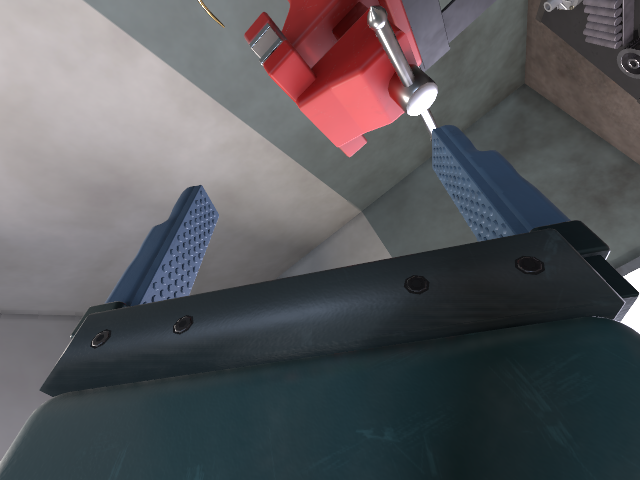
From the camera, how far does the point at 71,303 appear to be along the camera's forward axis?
1691 mm

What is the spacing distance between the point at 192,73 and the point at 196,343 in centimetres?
120.6

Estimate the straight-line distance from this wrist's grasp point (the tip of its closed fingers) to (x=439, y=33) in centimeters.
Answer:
31.8

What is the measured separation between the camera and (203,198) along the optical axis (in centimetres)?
15.0

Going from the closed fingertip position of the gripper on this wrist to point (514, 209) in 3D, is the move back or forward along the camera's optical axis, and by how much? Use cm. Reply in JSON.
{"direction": "back", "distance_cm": 6.4}

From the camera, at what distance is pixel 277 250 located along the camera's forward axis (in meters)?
2.164

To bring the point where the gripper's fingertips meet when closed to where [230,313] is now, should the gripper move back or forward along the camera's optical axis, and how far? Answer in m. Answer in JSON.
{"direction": "back", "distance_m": 0.084}

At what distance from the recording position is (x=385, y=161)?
1.875 metres

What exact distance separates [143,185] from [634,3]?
177.9 cm

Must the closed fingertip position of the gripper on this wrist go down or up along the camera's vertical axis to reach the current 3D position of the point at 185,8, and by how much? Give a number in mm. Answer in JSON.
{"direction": "up", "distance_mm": 645}

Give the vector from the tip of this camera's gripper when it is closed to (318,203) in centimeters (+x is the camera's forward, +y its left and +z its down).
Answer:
(177.7, 0.7, -19.9)

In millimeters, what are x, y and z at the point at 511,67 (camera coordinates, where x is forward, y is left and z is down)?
(1683, -1058, -953)

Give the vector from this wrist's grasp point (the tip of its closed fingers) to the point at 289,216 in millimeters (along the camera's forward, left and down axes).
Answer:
(1756, 189, -116)

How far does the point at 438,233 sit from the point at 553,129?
833 mm

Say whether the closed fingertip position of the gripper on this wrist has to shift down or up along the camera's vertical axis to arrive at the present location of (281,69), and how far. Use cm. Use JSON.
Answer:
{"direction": "up", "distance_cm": 10.1}

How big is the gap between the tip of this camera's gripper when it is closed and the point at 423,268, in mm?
98

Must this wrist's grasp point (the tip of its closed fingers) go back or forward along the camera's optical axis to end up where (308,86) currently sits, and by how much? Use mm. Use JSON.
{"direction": "forward", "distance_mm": 108}

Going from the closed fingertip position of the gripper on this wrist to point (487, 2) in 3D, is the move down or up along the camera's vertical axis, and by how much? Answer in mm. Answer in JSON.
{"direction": "up", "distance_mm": 240}

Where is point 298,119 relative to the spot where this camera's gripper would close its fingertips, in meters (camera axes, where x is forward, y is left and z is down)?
(1.212, 0.094, -0.507)

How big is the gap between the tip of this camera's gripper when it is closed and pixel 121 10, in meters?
1.060
